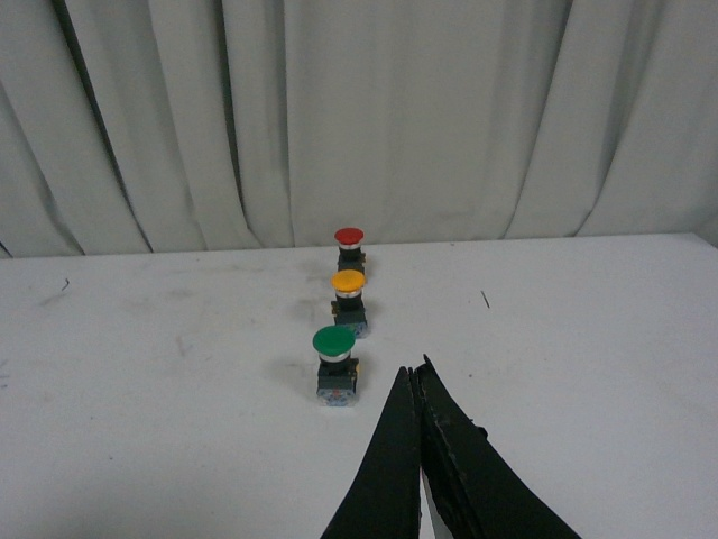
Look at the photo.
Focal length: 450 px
Measured in 3D, the distance from the yellow button at (349, 297) to point (121, 330) is 29.1 cm.
In camera coordinates, point (85, 266) has a depth of 68.3 cm.
Between point (85, 266) and point (410, 103), the distance is 54.0 cm.
Checking point (410, 103) against the yellow button at (349, 297), the one with less depth is the yellow button at (349, 297).
